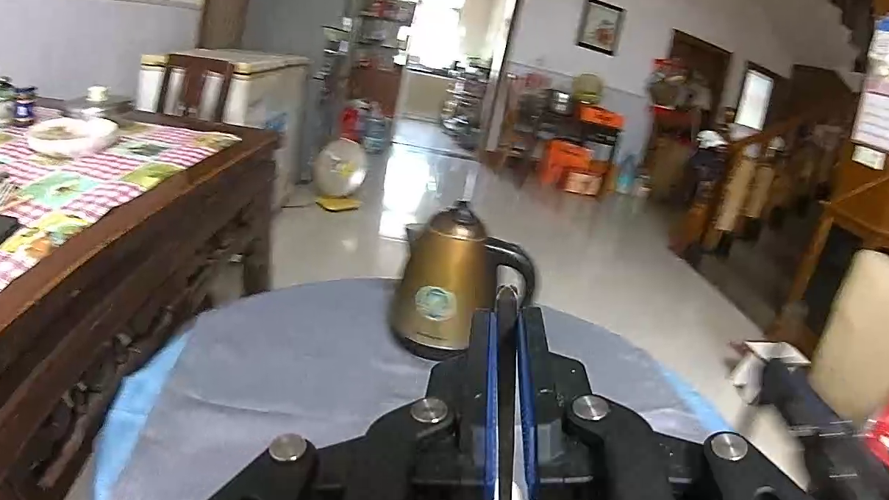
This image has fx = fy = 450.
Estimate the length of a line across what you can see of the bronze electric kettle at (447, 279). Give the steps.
Actual size ~ 21.9 cm
Opposite edges: (389, 322), (501, 240)
Size in the image = sqrt((501 - 389)**2 + (322 - 240)**2) = 139 px
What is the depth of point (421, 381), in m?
0.597
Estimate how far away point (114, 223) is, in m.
0.384
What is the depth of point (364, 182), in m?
3.282
